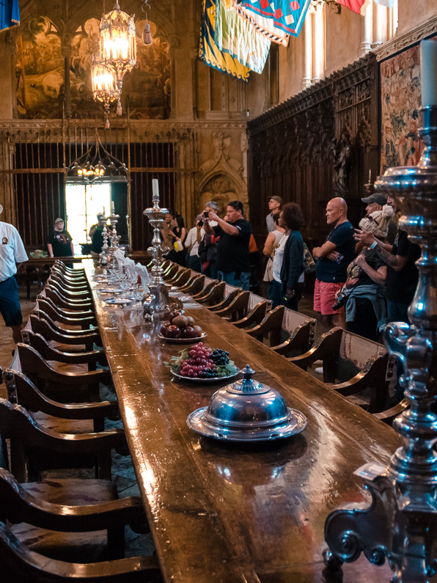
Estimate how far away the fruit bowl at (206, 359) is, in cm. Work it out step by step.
Opposite edges: (165, 364), (239, 370)
True size ≈ 31.9 cm
Size in pixels = √((239 − 165)² + (370 − 364)²) = 74 px
Focal length ≈ 660 px
Depth = focal length × true size / size in pixels = 660 × 31.9 / 74 = 284.5 cm
